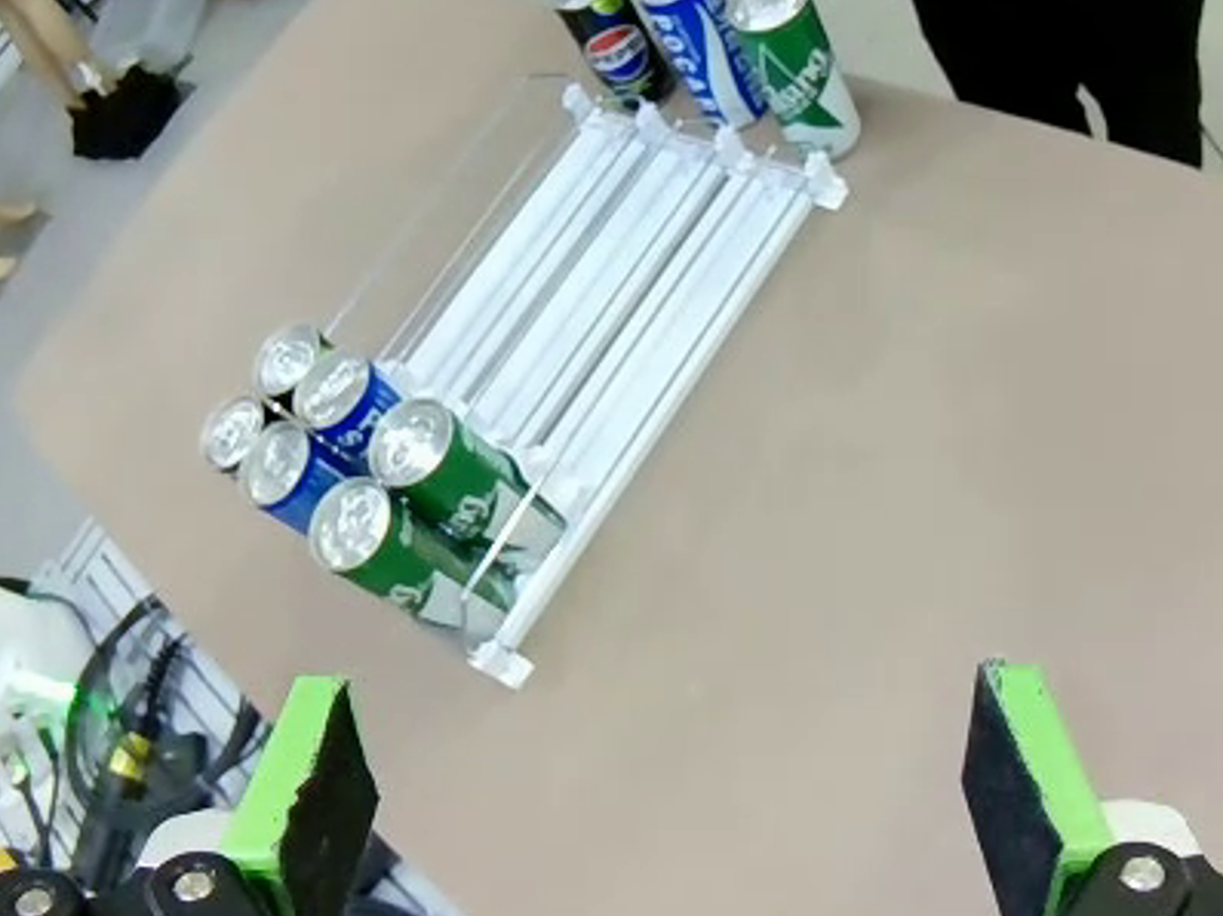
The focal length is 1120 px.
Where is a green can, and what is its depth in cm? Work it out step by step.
Position in the image: (788, 50)
Edges: (761, 80), (832, 51)
Size in pixels = sqrt((832 - 761)^2 + (80 - 51)^2) = 77 px
True size ≈ 4.9 cm
Distance = focal length * true size / size in pixels = 1120 * 4.9 / 77 = 71.3 cm
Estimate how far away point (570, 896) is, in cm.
55.4
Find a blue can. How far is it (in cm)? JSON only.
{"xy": [683, 4], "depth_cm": 69.5}
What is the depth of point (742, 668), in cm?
58.8
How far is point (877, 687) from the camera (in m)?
0.555
